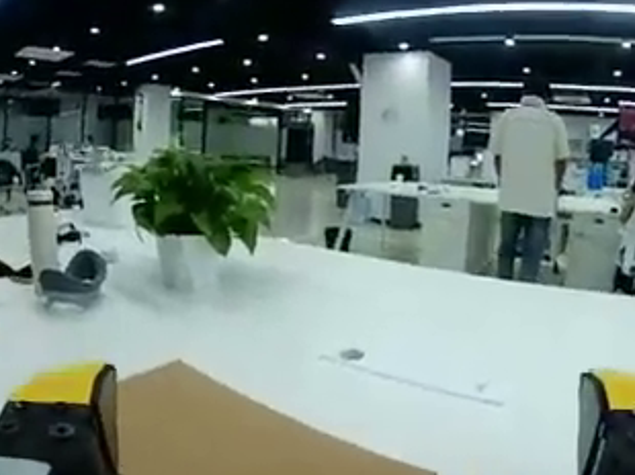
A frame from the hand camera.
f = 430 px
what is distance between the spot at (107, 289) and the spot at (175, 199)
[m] Estimated: 0.268 metres.
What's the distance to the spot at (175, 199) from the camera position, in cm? About 83.8 centimetres.
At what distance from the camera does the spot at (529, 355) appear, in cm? Roughly 65.1 centimetres from the viewpoint.
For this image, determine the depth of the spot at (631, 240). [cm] 202.3 centimetres, roughly.
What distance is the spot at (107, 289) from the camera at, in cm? Estimated at 87.5 centimetres.
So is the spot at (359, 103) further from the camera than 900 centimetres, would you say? No
